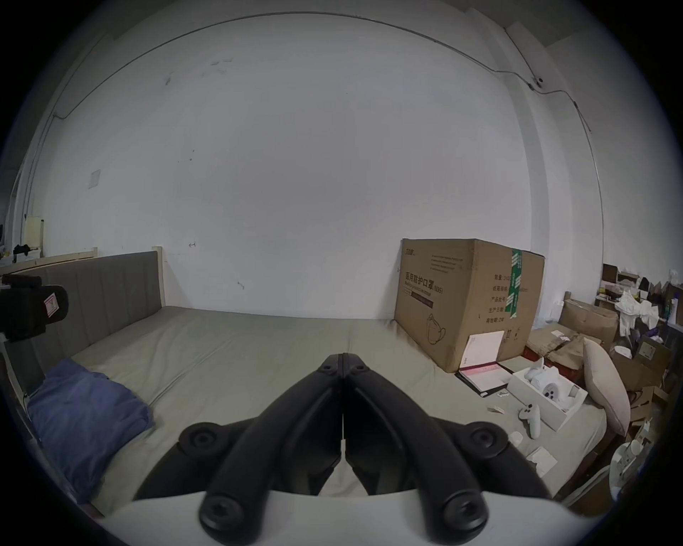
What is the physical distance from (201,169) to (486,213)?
1.901 meters

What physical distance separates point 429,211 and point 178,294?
1.663 meters

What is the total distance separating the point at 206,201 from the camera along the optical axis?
957 mm

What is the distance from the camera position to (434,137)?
104.2cm

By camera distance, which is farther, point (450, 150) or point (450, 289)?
point (450, 150)

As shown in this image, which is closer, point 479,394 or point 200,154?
point 479,394

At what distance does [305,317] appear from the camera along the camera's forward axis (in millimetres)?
1150

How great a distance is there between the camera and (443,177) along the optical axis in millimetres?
1093

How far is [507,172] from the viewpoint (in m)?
1.130

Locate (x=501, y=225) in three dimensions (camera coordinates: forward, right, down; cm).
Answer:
(119.9, 121.4, -36.2)

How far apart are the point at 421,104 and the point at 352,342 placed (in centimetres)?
154.9

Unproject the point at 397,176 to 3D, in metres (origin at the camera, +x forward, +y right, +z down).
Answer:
(1.069, 0.326, -0.566)

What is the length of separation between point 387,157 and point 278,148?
2.074ft

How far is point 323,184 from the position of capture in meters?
1.035

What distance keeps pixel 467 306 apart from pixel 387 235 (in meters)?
0.647

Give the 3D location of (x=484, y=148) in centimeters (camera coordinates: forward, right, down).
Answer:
(107.6, 108.0, -94.6)

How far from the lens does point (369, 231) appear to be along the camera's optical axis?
1109mm

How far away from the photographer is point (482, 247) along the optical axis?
56.6 centimetres

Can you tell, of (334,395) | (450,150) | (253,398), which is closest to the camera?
(334,395)

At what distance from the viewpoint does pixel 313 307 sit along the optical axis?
113.9cm

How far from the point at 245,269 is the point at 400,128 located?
4.139ft

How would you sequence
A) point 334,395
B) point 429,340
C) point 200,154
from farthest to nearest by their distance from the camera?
point 200,154
point 429,340
point 334,395

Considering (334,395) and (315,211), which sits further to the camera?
(315,211)
